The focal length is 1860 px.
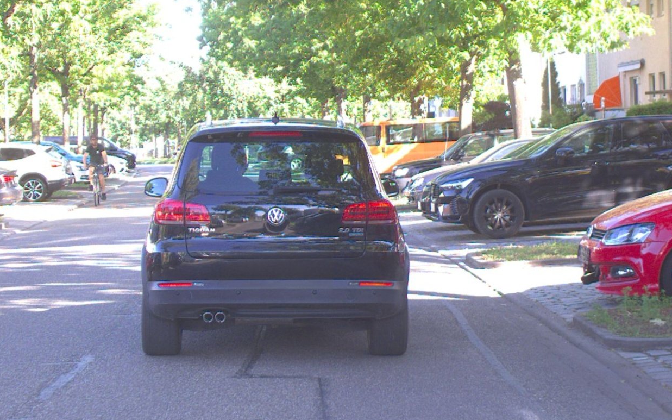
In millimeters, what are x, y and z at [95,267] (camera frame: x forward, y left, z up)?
(24142, 3120, -744)

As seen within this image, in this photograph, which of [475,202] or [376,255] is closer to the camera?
[376,255]

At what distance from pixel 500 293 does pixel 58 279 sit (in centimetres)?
578

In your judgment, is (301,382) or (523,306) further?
(523,306)

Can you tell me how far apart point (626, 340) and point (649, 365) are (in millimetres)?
991

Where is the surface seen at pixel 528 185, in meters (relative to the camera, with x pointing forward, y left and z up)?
(27.11, -2.81, 0.36)

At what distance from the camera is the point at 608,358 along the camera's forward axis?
13421 mm

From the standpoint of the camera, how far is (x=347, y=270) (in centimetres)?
1177

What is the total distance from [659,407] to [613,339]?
260 centimetres

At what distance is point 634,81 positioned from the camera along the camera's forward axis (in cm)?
6754

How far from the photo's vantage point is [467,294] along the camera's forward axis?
749 inches

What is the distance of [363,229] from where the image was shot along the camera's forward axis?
11.9 meters

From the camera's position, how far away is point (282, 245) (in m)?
11.8

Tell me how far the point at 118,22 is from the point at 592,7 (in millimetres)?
29582

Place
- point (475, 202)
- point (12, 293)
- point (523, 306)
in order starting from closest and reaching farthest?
1. point (523, 306)
2. point (12, 293)
3. point (475, 202)

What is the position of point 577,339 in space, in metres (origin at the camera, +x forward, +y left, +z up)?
(14.81, -1.91, -1.02)

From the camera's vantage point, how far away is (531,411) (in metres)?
11.0

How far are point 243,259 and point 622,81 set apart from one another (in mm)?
56950

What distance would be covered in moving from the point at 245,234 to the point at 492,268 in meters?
10.6

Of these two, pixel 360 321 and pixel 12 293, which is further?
pixel 12 293

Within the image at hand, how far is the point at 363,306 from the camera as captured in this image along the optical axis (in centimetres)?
1188

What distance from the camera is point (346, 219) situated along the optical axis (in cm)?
1179

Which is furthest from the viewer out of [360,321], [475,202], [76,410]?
[475,202]
